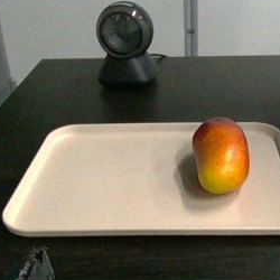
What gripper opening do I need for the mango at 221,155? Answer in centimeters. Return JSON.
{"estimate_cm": 5.6}
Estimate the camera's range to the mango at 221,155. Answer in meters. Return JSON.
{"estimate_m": 0.461}
